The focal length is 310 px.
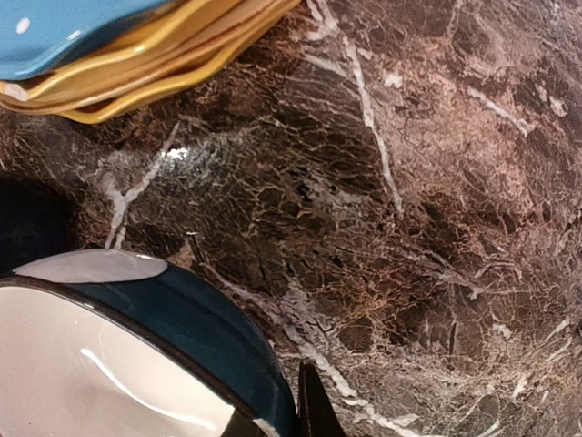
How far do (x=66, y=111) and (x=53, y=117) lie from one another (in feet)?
0.18

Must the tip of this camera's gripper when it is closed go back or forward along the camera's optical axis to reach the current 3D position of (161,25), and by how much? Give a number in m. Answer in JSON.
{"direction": "back", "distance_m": 0.018}

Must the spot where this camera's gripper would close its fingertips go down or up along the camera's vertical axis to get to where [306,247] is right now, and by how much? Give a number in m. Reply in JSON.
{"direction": "up", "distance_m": 0.040}

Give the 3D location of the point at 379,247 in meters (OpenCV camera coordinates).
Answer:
(0.041, 0.012, 0.128)

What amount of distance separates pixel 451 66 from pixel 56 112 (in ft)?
0.58

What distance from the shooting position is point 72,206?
133 mm

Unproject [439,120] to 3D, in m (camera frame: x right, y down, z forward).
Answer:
(0.072, -0.045, 0.126)

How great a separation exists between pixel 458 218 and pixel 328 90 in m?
0.08

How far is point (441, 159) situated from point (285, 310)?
0.10 metres

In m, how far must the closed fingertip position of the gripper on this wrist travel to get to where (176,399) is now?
0.04

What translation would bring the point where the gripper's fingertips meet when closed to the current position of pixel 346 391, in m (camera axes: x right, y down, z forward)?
(0.030, 0.029, 0.036)

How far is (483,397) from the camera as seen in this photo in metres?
0.13

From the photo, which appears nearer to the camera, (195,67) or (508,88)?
(195,67)

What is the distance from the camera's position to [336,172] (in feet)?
0.42

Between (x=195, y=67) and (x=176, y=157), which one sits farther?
(x=176, y=157)

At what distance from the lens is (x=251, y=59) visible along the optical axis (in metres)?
0.13

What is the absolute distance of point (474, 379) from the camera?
0.417ft

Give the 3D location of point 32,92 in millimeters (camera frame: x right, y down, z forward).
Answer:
(-88, -44, 79)

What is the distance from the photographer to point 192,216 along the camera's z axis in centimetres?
13.1

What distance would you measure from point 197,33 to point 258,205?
7.2cm

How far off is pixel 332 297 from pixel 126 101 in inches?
4.56

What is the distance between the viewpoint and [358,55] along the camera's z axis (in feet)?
0.42

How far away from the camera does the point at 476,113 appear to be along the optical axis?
12.6cm

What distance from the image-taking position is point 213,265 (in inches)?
5.16

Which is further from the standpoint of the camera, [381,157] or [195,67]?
[381,157]
